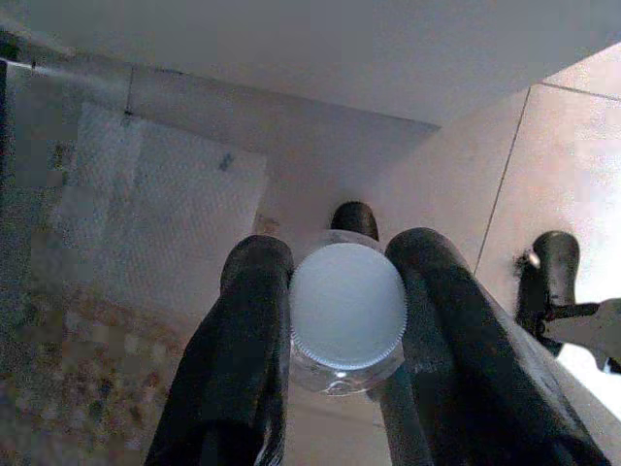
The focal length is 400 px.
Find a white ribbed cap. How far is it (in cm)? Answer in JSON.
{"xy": [347, 295], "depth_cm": 8.7}
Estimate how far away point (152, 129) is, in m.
0.60
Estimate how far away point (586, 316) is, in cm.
49.3
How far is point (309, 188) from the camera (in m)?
0.60
